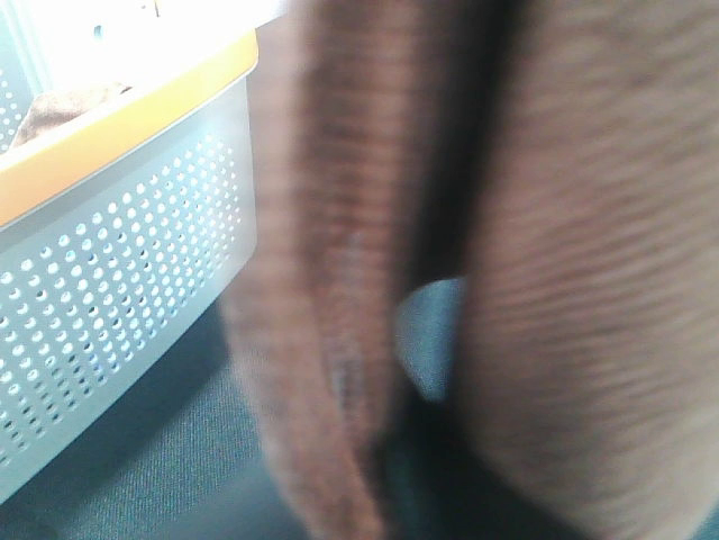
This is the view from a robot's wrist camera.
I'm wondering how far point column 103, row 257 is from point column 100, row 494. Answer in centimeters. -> 13.6 cm
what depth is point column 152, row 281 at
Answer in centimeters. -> 34.7 cm
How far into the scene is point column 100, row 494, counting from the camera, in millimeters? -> 321 mm
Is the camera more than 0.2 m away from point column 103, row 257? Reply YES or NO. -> YES
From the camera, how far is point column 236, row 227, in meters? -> 0.421 m
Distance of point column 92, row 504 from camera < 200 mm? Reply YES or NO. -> NO
